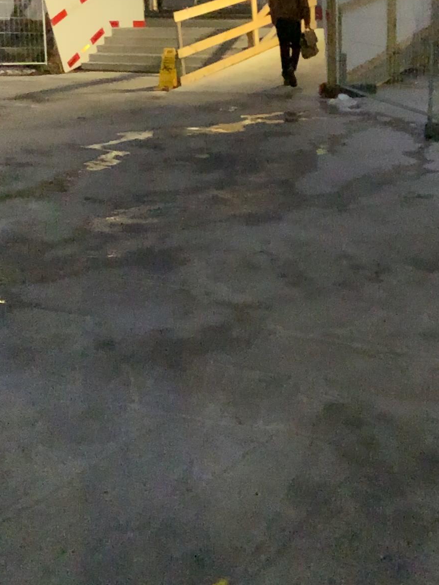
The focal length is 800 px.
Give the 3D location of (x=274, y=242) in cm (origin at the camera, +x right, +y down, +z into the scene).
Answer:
(33, -29, 470)

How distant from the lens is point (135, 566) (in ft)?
7.32

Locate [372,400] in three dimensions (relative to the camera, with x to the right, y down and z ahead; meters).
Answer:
(0.57, 0.40, 2.96)

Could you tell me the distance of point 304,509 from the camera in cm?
240

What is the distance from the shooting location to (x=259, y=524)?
2.35 m

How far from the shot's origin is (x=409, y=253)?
4.39 m

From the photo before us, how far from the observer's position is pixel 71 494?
255 centimetres

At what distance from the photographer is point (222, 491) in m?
2.52

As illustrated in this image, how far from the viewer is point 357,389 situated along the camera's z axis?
10.00ft

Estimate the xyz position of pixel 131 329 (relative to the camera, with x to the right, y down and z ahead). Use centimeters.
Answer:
(-40, 17, 367)

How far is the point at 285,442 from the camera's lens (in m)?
2.74

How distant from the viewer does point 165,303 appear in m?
3.94
